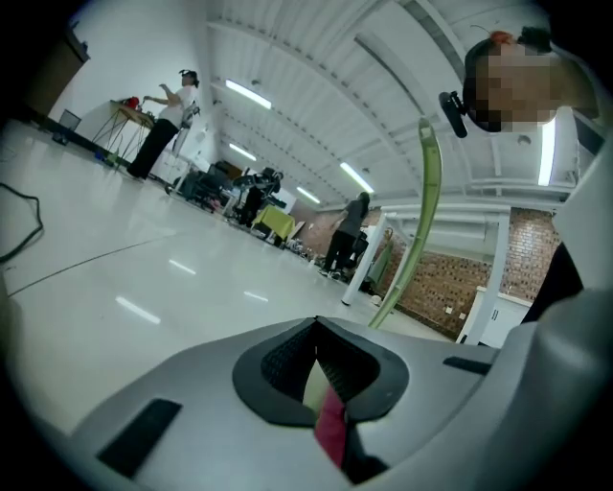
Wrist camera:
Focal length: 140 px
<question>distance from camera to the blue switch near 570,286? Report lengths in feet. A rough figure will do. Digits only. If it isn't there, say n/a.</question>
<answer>n/a</answer>
<question>At which pixel can you see a white pillar, and how far away, in feet? If it isn't there, say n/a.</question>
<answer>365,268, 3 feet</answer>
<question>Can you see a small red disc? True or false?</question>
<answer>false</answer>
